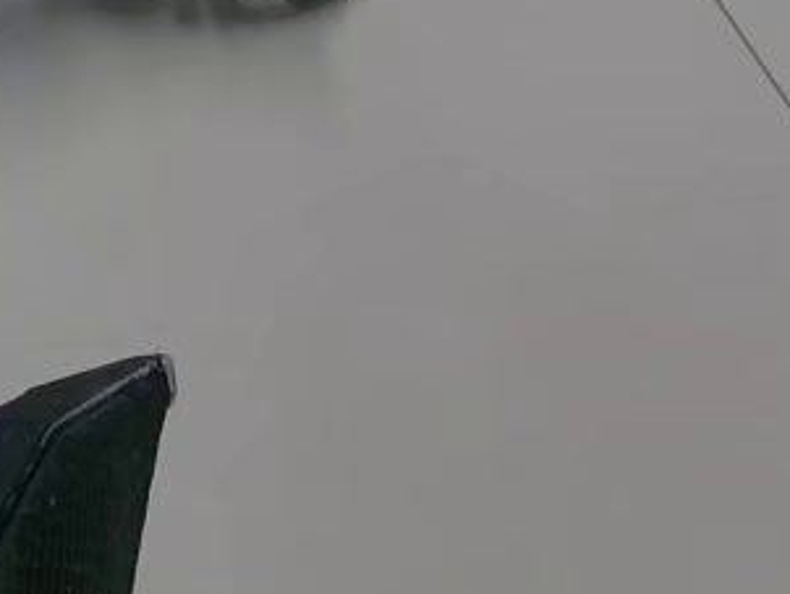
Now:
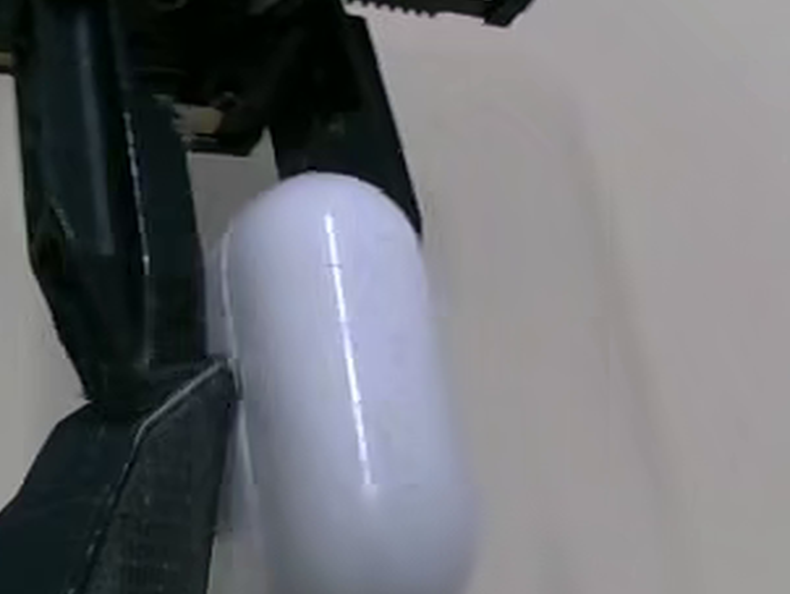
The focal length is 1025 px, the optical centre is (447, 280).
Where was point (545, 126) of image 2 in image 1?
[426, 275]
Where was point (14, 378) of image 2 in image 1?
hidden
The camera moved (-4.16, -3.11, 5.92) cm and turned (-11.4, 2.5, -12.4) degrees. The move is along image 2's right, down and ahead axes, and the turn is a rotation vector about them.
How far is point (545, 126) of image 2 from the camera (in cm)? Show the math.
Match in image 1: (426, 275)
Lens distortion: small
With the camera's turn undone = (426, 275) rotated by (11.4, -2.5, 12.4) degrees = (404, 60)
Shift in x = 404 - 545 = -141 px
Pixels from centre = 404 - 447 = -43 px
Depth = (focal length * move right - pixels from centre * move ahead) / shift = (1025 * (-4.16) - (-43) * 5.92) / (-141) = (-4264 - (-254.56)) / (-141) = -4009.44 / (-141) = 28.4 cm
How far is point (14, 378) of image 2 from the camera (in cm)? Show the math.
Match in image 1: hidden, so can't triangulate
Depth by eye: about 20.3 cm
